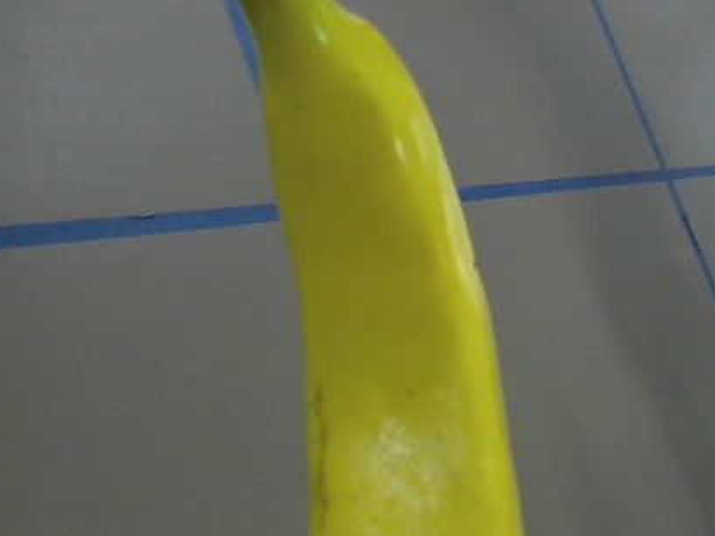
Q: Camera-wise, the spot at pixel (277, 171) or the spot at pixel (49, 89), which is closer?
A: spot at pixel (277, 171)
Q: Is the spot at pixel (602, 86) nearer the camera than the spot at pixel (228, 32), or is it the reverse?
A: spot at pixel (228, 32)
Q: How far is the spot at pixel (251, 246) from me, looking through this camera in inches? Number only.
A: 16.0
Q: Compare the depth of the spot at pixel (30, 315) and the spot at pixel (682, 131); which is closer to the camera?
A: spot at pixel (30, 315)
Q: The spot at pixel (228, 32) and the spot at pixel (602, 86): distance in inches? Number only.
A: 14.1
Q: Distance of the spot at pixel (251, 246) relative to the spot at pixel (49, 89) in inches? Number only.
A: 4.6
Q: How far apart are the spot at pixel (277, 171) and the spot at pixel (30, 315) in real space, point to point in inches? Number only.
A: 9.0
